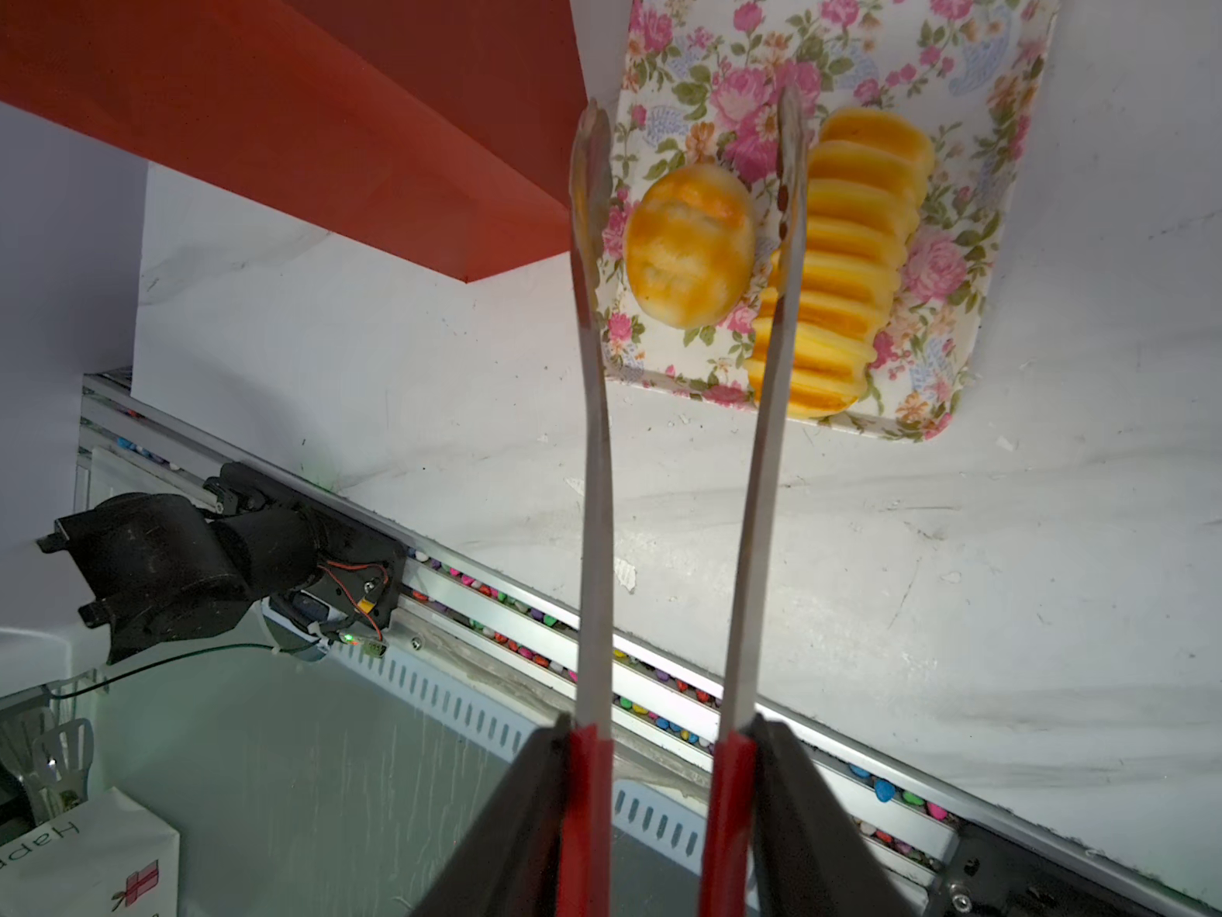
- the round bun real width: 0.07 m.
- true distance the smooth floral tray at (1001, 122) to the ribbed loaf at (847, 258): 0.11 m.
